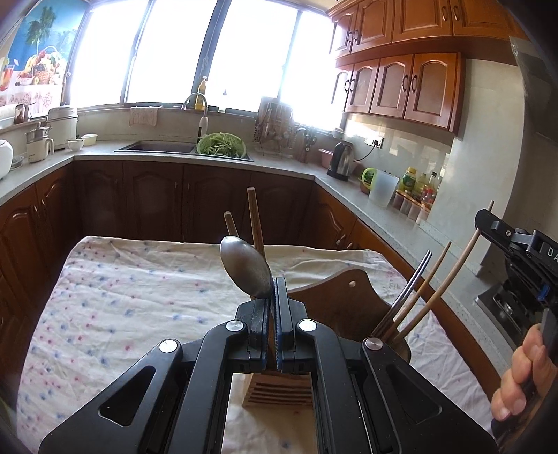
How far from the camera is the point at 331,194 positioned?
1.003m

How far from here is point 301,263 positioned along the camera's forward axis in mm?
461

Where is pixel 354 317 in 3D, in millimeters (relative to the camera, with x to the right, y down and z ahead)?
(85, 87, 189)

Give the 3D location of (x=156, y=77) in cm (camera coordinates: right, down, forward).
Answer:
(-91.4, -123.9, 125.5)

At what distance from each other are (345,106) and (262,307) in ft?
5.315

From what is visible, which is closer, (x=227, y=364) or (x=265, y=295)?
(x=227, y=364)

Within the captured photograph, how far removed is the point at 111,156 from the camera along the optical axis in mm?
861

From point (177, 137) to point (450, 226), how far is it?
170.5 centimetres

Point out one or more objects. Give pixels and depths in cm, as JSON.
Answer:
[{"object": "kitchen counter", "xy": [377, 210], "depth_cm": 85.8}, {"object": "kettle", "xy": [342, 161], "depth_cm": 122.4}, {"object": "wooden utensil holder", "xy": [277, 391], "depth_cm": 15.8}, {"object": "green colander", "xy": [221, 145], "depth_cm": 123.9}, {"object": "white dotted cloth", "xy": [122, 307], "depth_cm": 26.4}, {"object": "fork", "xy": [405, 297], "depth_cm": 18.4}]

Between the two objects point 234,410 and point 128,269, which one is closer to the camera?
point 234,410

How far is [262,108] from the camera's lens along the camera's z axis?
4.303ft

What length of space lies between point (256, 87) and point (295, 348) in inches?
72.87

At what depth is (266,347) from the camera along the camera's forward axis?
2.88 inches

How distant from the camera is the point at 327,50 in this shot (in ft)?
4.133

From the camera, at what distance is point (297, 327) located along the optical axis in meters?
0.077

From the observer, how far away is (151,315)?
0.895 ft

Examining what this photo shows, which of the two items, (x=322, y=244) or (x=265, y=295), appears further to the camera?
(x=322, y=244)

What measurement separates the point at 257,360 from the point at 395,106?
1.263m
